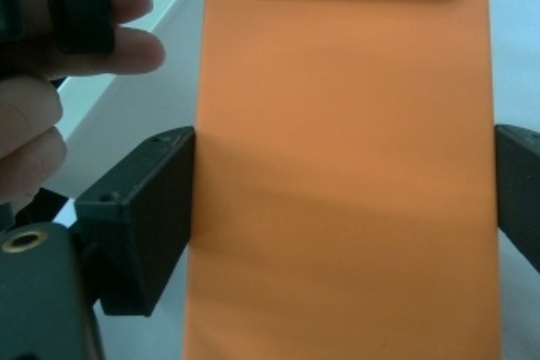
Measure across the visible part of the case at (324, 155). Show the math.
Real size ≈ 7.1 cm
Endpoints: (196, 155), (493, 155)
Apparent size = 493 − 196 = 297 px
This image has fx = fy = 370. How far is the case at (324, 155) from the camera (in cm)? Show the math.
Depth = focal length × real size ÷ apparent size = 370 × 7.1 ÷ 297 = 8.8 cm
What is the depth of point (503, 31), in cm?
19.2
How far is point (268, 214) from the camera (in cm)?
8.8
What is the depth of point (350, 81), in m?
0.090
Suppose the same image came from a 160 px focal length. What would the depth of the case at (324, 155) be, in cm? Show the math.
Depth = focal length × real size ÷ apparent size = 160 × 7.1 ÷ 297 = 3.8 cm
